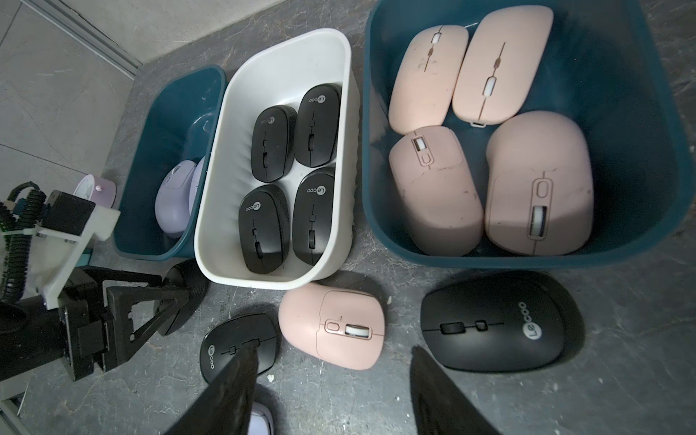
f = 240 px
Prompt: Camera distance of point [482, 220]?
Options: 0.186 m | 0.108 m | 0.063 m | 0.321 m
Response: 0.186 m

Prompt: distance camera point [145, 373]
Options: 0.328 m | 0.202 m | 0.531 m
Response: 0.328 m

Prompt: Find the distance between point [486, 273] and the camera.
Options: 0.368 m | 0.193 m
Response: 0.193 m

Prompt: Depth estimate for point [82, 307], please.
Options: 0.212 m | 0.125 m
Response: 0.212 m

